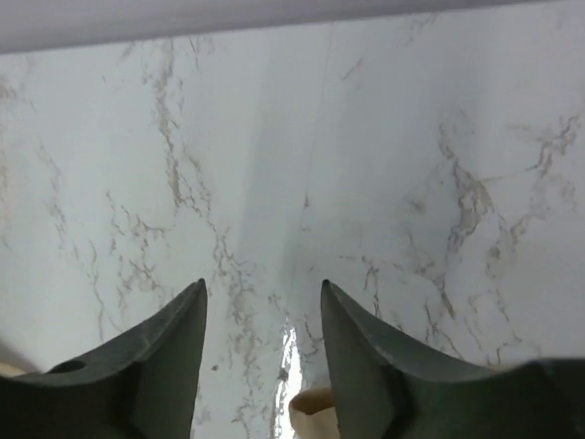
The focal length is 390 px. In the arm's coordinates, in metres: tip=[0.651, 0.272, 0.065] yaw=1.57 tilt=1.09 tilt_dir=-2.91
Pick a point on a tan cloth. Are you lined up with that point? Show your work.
Tan cloth: at (313, 411)
Spot straight below the gripper: (296, 295)
Error right in the picture ≈ 0.009 m
Error up in the picture ≈ -0.050 m
Picture right, in the arm's axes = (cos(yaw), sin(yaw)) = (cos(1.57), sin(1.57)) = (0.001, 1.000)
Picture up, in the arm's axes = (-sin(yaw), cos(yaw)) = (-1.000, 0.001)
Move = error right × picture right + error up × picture up = 0.009 × (0.001, 1.000) + (-0.050) × (-1.000, 0.001) = (0.050, 0.009) m
Goal = tip + move = (0.651, 0.272) + (0.050, 0.009) = (0.701, 0.281) m
Length of the move = √(0.050² + 0.009²) = 0.051 m
Lined up (within 0.02 m)? 0.051 ≥ 0.02, so no
